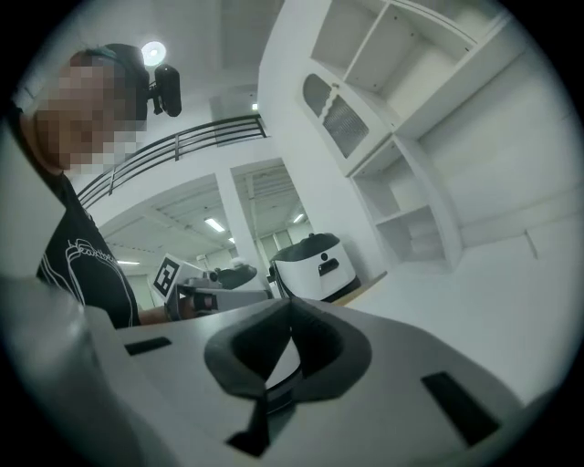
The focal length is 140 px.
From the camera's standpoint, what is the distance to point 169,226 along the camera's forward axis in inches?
95.93

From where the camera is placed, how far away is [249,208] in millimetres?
3450

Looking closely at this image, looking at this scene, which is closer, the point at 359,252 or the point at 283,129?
the point at 359,252

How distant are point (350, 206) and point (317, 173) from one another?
49.2 cm

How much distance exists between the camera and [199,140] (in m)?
1.869

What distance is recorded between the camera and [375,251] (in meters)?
0.898

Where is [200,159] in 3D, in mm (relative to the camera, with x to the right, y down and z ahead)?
(-1313, -1044, 1633)

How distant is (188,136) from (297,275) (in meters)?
2.947

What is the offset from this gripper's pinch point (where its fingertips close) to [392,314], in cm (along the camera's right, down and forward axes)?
(29.0, 17.9, 19.7)

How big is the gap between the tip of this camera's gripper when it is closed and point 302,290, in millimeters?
819

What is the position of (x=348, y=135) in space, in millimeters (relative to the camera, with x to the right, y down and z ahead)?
(241, -415, 498)

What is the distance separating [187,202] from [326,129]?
2739 mm

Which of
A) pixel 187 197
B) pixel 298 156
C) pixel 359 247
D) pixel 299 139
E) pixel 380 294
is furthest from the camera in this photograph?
pixel 187 197

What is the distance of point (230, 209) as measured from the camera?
1601 millimetres

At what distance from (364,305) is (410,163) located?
0.499 m

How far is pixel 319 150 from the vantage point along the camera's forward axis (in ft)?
3.589

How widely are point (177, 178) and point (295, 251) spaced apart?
75.21 inches

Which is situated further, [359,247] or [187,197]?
[187,197]

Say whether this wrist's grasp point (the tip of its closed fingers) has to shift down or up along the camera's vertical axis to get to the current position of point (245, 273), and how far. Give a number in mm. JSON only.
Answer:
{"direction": "down", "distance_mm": 211}

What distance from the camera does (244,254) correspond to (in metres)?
1.524

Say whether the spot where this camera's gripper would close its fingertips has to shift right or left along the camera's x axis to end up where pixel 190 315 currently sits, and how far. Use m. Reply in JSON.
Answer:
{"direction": "left", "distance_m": 0.129}

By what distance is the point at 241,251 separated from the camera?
5.003ft

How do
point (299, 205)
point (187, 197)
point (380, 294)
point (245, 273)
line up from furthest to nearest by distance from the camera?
point (299, 205), point (187, 197), point (245, 273), point (380, 294)

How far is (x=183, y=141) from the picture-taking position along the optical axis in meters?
1.817

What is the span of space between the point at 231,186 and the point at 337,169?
132.4cm

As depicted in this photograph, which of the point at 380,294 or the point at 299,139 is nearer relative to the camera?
the point at 380,294

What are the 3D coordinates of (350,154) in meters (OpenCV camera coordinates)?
(0.256, -0.337, 0.529)
